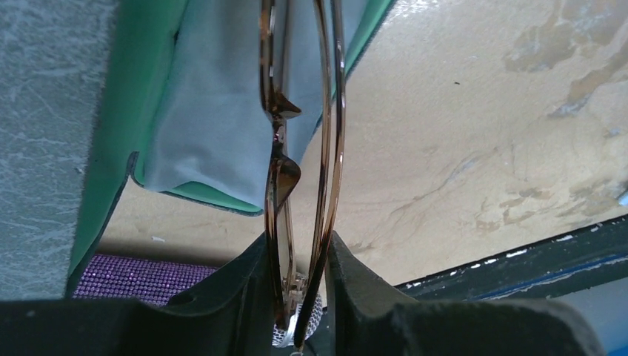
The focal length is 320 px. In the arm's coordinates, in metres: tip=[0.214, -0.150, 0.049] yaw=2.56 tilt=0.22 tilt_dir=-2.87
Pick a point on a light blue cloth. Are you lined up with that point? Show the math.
Light blue cloth: at (212, 135)
Spot straight below the gripper: (293, 176)
Gap right in the picture ≈ -0.035 m
Gap up in the picture ≈ 0.040 m
Picture right, in the arm's axes = (cos(yaw), sin(yaw)) = (cos(2.56), sin(2.56)) = (-0.836, 0.549)
Picture up, in the arm's axes = (-sin(yaw), cos(yaw)) = (-0.549, -0.836)
Move = gap right * picture right + gap up * picture up = -0.035 * (-0.836, 0.549) + 0.040 * (-0.549, -0.836) = (0.007, -0.053) m
Target = tip + move = (0.214, -0.150) + (0.007, -0.053) = (0.221, -0.203) m
Distance to move = sqrt(0.007^2 + (-0.053)^2) = 0.053 m
Lined up (within 0.02 m)? 0.053 >= 0.02, so no
